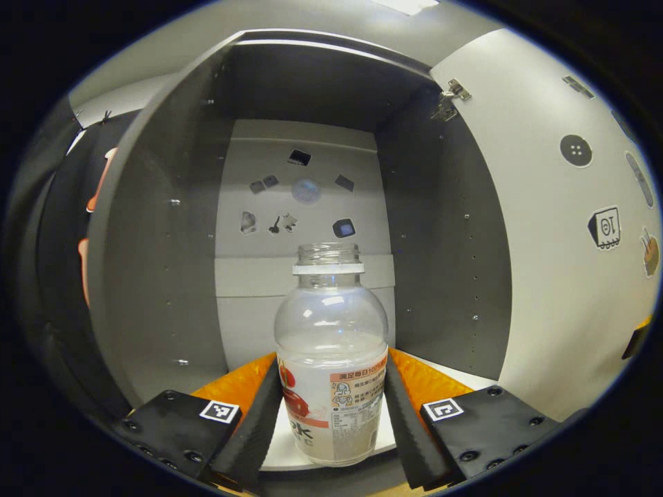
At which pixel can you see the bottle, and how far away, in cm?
(331, 359), 9 cm

